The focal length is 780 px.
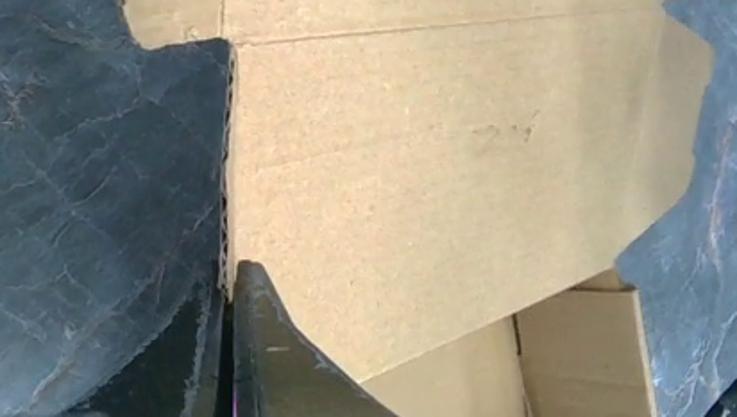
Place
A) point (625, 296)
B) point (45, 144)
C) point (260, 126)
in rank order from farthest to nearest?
point (625, 296)
point (45, 144)
point (260, 126)

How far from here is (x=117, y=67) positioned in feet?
0.749

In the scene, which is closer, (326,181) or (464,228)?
(326,181)

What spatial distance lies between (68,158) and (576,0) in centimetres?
15.2

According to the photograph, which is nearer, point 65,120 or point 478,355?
point 65,120

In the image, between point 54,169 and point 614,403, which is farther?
point 614,403

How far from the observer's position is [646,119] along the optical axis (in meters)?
0.272

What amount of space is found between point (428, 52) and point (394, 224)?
0.043 meters

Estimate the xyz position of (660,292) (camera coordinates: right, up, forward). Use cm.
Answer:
(13.6, -3.9, 39.5)

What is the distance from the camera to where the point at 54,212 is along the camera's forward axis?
216mm

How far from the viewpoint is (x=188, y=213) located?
0.243m

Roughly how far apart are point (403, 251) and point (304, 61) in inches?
2.35

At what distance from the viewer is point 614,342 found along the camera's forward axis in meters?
0.304

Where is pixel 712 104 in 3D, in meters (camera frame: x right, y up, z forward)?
(0.172, 0.054, 0.425)

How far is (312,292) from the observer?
0.181 metres

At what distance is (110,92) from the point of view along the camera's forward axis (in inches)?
8.94

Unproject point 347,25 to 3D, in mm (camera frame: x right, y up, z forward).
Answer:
(-5, 40, 170)

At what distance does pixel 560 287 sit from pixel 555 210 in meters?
0.028

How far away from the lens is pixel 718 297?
1.393 ft

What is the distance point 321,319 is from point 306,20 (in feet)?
0.229

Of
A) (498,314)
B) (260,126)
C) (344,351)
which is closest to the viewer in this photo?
(260,126)

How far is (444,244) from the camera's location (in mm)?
212

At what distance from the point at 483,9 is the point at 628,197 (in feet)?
0.348
